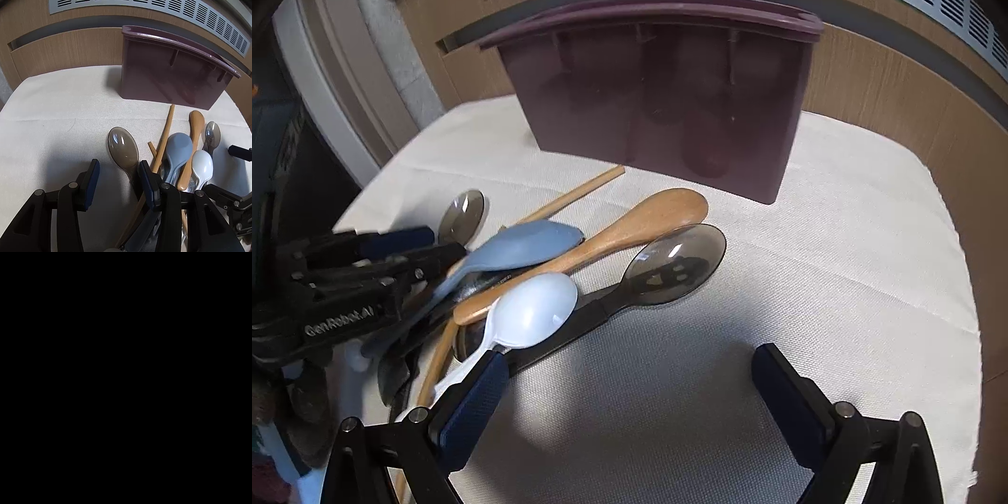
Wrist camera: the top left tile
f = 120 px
**Question:** Quick one: depth of the smoky translucent plastic spoon at (123, 149)?
**Answer:** 127 mm

**Question:** Which is the more distant of the white plastic spoon at (201, 164) and the light wooden spoon at (195, 131)?
**Answer:** the light wooden spoon

**Question:** What's the as-the-crow-flies distance from the light wooden spoon at (195, 131) to the white cloth-covered desk at (50, 116)?
**Answer:** 213 mm

**Question:** What is the distance between the camera and the point at (67, 116)?
**Answer:** 153 mm

**Question:** whats closer to the camera the pale blue plastic spoon at (178, 149) or the white cloth-covered desk at (50, 116)
**Answer:** the pale blue plastic spoon

**Question:** What's the distance from my viewpoint to the point at (95, 103)?
**Answer:** 173 mm

**Question:** In this picture, how far from the camera is the purple plastic utensil holder at (172, 77)?
**Answer:** 146 mm

**Question:** Depth check: is the point at (140, 57) in front of the dark handle at (211, 135) from the camera's point of view? Return a boolean.
**Answer:** true

